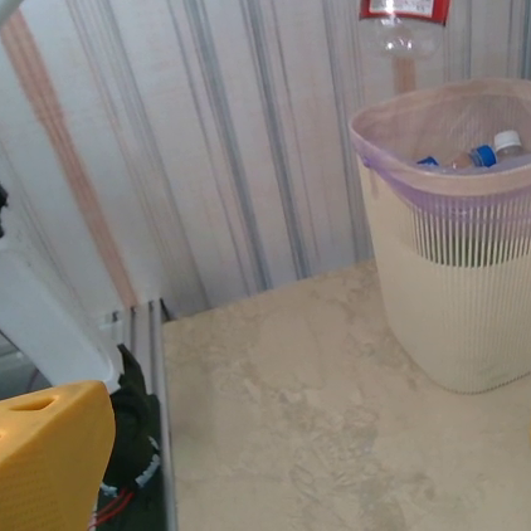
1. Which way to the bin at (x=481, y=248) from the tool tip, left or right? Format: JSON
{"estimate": "right"}
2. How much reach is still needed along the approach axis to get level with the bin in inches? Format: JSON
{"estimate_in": 13.5}
